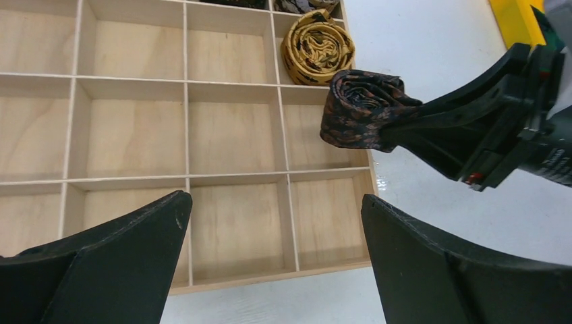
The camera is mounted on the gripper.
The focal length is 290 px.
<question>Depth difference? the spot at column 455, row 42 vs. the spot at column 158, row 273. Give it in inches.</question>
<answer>16.9 inches</answer>
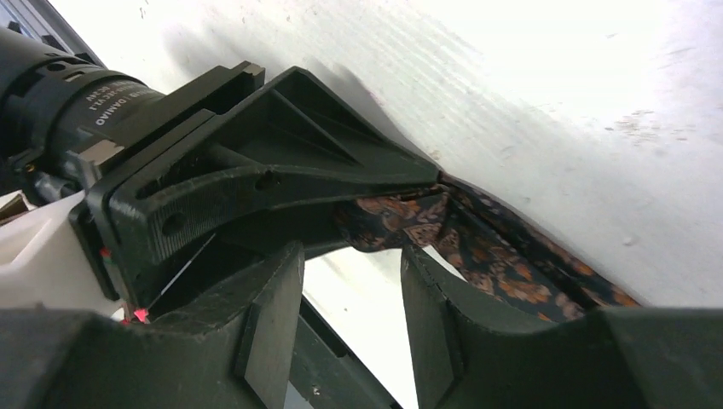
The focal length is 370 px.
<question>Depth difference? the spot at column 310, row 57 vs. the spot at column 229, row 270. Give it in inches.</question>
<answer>1.7 inches</answer>
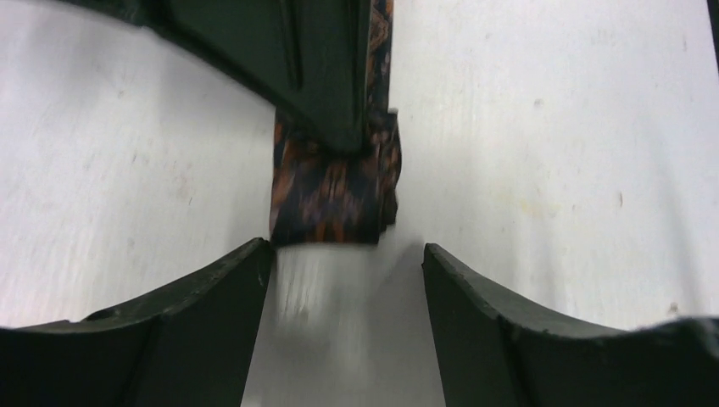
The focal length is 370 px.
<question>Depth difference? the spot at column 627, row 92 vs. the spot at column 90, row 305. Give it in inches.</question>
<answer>1.2 inches</answer>
